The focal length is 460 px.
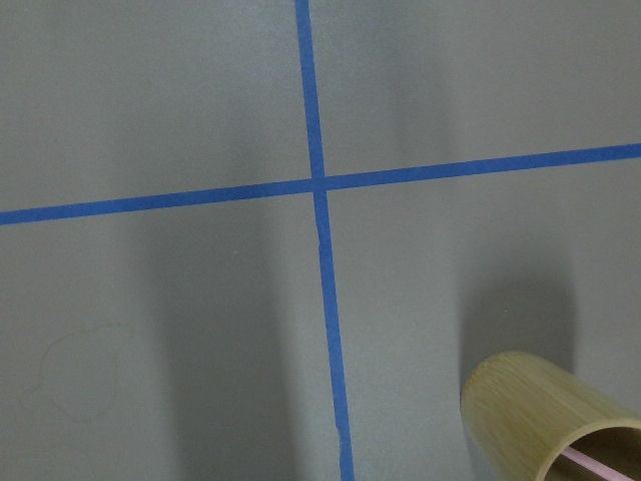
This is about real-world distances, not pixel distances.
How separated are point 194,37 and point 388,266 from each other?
8.64 inches

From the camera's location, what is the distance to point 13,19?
1.137 feet

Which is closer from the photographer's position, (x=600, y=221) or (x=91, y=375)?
(x=600, y=221)

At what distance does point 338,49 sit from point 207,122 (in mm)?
109

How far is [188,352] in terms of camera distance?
34.8 centimetres

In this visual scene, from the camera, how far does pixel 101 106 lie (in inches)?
13.58

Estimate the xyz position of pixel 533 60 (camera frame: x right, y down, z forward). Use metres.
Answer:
(0.150, -0.127, 0.328)

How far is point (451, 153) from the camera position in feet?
1.092

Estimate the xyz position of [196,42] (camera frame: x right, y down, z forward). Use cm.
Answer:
(-9.2, -14.4, 34.0)

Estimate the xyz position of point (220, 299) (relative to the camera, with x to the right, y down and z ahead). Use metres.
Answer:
(-0.075, 0.045, 0.345)

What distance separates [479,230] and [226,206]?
0.185 meters

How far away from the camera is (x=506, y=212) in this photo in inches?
13.12

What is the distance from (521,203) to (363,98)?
137mm

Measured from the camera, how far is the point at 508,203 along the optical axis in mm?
333

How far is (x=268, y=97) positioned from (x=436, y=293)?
18.8cm

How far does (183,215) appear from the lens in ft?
1.130

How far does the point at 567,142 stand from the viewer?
12.96 inches

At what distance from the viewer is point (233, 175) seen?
342mm
